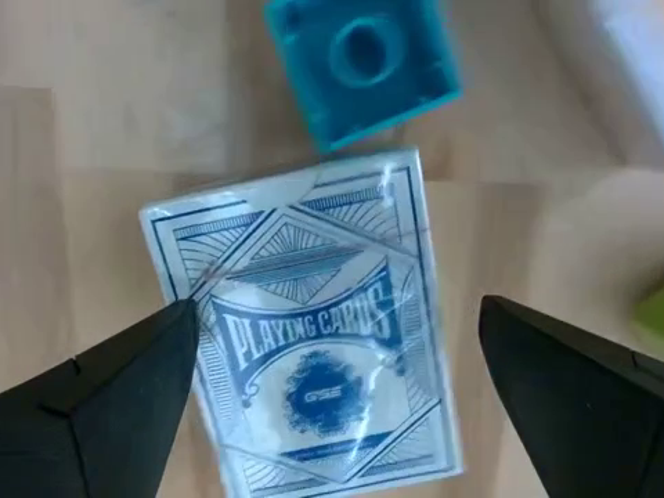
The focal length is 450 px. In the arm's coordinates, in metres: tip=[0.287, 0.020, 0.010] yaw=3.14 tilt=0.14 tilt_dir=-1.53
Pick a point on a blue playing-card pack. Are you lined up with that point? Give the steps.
Blue playing-card pack: pixel (309, 332)
Going straight down, the gripper lands at: (349, 322)
Gap right in the picture ≈ -0.009 m
Gap up in the picture ≈ -0.003 m
Picture right, in the arm's axes = (cos(yaw), sin(yaw)) = (cos(3.14), sin(3.14)) = (-1.000, 0.002)
Picture up, in the arm's axes = (-sin(yaw), cos(yaw)) = (-0.002, -1.000)
Move = gap right * picture right + gap up * picture up = -0.009 * (-1.000, 0.002) + (-0.003) * (-0.002, -1.000) = (0.009, 0.003) m
Target = tip + move = (0.287, 0.020) + (0.009, 0.003) = (0.296, 0.023) m
Distance to move = sqrt(0.009^2 + 0.003^2) = 0.009 m
Lined up (within 0.02 m)? 0.009 < 0.02, so yes
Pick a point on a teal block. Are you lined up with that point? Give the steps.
Teal block: pixel (365, 62)
Going straight down, the gripper lands at: (349, 322)
Gap right in the picture ≈ 0.002 m
Gap up in the picture ≈ 0.059 m
Picture right, in the arm's axes = (cos(yaw), sin(yaw)) = (cos(3.14), sin(3.14)) = (-1.000, 0.002)
Picture up, in the arm's axes = (-sin(yaw), cos(yaw)) = (-0.002, -1.000)
Move = gap right * picture right + gap up * picture up = 0.002 * (-1.000, 0.002) + 0.059 * (-0.002, -1.000) = (-0.002, -0.059) m
Target = tip + move = (0.287, 0.020) + (-0.002, -0.059) = (0.285, -0.039) m
Distance to move = sqrt((-0.002)^2 + (-0.059)^2) = 0.059 m
Lined up (within 0.02 m)? 0.059 >= 0.02, so no
